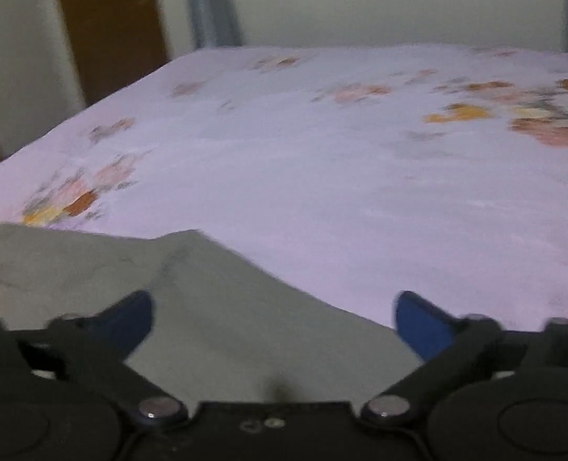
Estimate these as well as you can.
### Can you tell if the spot at 306,181 is more than 0.19 meters away from the camera?
yep

### For this image, determine the depth of the spot at 178,342. Answer in meters. Leave out the unit.
0.261

### Camera distance of the spot at 372,242 in meters? Leave out the unit.
0.329

### What's the length of the vector from the spot at 306,181 to the spot at 13,134 in meters? Leave out the unit.
2.342

